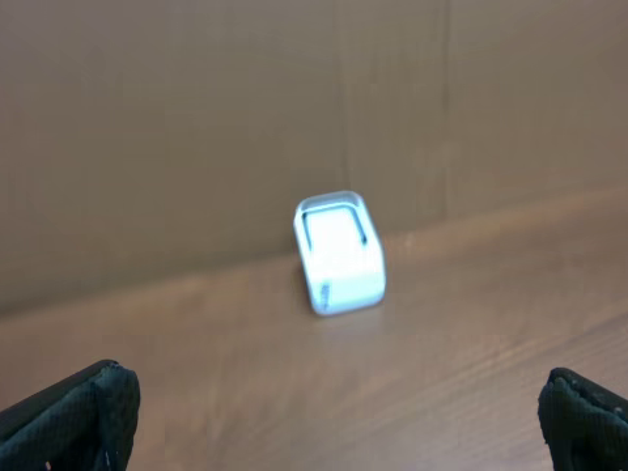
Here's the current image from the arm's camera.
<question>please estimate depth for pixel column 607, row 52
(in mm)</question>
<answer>574</answer>
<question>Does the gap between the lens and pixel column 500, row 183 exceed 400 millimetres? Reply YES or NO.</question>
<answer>YES</answer>
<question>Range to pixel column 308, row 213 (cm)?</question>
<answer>54.9</answer>
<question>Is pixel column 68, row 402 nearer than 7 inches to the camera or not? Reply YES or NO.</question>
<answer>YES</answer>
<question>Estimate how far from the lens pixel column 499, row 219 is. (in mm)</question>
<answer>638</answer>
